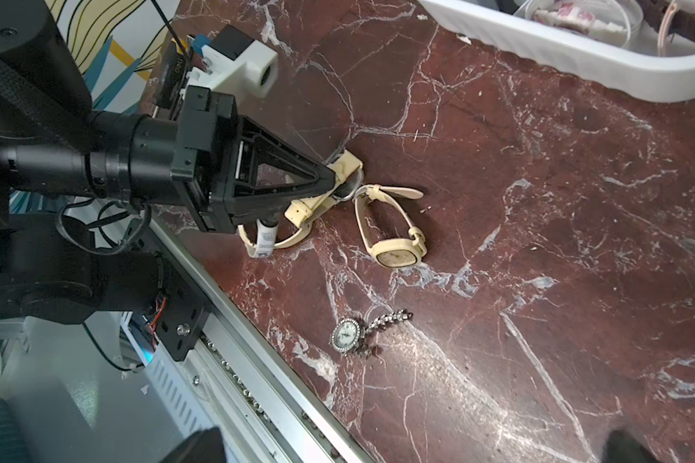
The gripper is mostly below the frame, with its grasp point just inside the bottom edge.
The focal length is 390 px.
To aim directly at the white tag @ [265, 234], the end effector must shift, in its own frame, down.
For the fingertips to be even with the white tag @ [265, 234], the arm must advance 23.9 centimetres.
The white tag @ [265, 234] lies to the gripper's left.
